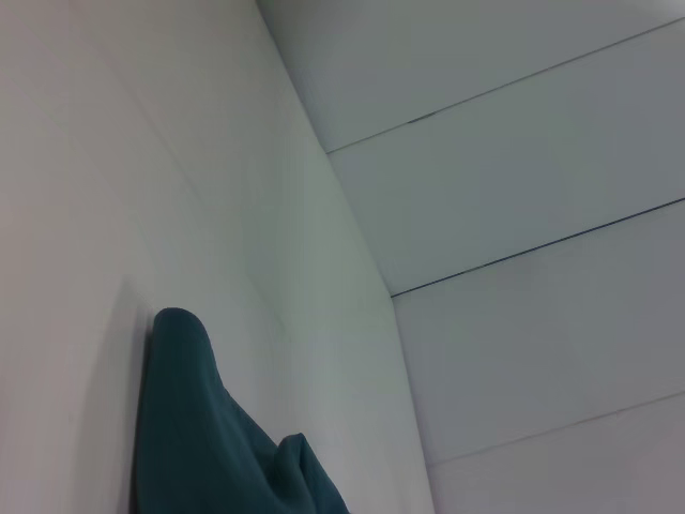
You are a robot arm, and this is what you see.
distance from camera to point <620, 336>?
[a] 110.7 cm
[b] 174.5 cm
[a]

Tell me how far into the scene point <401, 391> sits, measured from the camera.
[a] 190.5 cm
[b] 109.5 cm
[b]

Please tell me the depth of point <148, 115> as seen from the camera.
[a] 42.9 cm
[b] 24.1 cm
[a]

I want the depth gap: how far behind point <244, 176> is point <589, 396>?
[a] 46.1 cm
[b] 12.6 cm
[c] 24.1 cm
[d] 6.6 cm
[a]

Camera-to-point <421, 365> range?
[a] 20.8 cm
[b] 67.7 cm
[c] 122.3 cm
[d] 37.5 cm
[c]

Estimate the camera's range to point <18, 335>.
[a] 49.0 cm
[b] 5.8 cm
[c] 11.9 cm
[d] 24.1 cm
[d]

